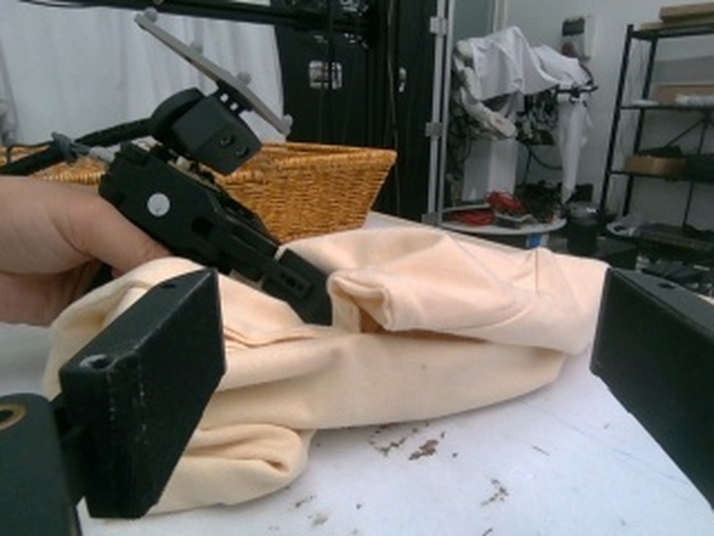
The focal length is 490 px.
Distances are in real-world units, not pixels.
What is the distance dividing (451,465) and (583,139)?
9.730 ft

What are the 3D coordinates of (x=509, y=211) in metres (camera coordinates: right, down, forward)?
(0.868, -0.323, 2.744)

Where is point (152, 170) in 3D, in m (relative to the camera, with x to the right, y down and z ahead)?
(-0.089, -0.043, 0.213)

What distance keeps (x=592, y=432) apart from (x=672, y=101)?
287.4 centimetres

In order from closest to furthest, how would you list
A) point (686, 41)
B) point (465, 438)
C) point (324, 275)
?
point (465, 438) < point (324, 275) < point (686, 41)

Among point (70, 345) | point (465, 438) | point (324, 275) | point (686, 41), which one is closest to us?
point (70, 345)

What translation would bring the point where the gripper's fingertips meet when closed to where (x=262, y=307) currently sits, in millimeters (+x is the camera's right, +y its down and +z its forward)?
(-47, 9, 77)

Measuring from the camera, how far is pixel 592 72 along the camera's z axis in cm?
282.2

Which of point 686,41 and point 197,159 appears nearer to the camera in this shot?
point 197,159

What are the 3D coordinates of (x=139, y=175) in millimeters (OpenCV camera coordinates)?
(-96, -41, 214)

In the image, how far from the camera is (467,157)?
281.2cm

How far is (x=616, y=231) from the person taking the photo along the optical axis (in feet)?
8.77

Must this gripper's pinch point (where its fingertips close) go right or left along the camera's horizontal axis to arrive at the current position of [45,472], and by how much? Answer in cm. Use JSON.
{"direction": "left", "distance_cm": 4.3}

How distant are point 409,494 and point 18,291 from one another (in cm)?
19.4

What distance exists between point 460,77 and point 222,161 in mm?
2567

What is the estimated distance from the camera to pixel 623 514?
0.17 m

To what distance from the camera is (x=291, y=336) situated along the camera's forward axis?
0.602 ft

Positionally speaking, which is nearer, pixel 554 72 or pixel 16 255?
pixel 16 255

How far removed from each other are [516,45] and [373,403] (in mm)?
2781

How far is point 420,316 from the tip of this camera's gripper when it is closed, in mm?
74

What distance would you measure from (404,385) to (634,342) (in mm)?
123

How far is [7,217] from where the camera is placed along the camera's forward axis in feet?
0.67

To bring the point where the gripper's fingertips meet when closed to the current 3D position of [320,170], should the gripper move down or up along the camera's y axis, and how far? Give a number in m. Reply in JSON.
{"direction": "up", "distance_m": 0.100}

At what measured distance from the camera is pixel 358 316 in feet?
0.63

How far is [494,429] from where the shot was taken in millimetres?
210

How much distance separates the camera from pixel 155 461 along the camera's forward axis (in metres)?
0.07

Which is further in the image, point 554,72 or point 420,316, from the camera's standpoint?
point 554,72
